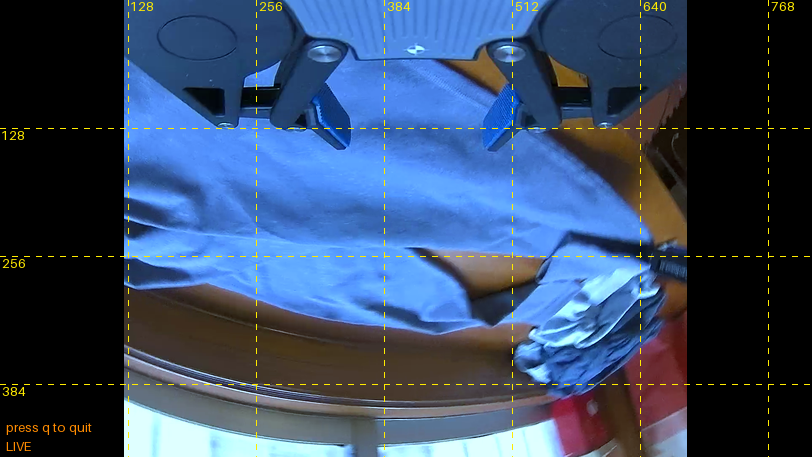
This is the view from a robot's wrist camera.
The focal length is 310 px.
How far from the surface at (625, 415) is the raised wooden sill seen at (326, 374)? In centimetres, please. Estimated: 82 cm.
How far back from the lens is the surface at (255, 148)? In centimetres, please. About 17 cm.
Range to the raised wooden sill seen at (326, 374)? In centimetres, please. 34 cm from the camera.
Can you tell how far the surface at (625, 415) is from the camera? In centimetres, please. Looks like 59 cm.
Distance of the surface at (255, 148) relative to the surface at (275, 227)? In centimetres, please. Roughly 6 cm in a straight line.
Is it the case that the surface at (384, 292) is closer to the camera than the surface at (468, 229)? Nope.
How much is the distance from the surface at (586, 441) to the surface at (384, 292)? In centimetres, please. 69 cm or so.
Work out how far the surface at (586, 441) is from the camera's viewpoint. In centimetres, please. I'd estimate 53 cm.
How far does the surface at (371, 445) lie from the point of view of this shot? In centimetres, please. The depth is 38 cm.
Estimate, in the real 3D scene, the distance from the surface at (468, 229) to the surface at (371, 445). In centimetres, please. Approximately 37 cm.
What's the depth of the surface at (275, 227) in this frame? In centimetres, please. Around 20 cm.
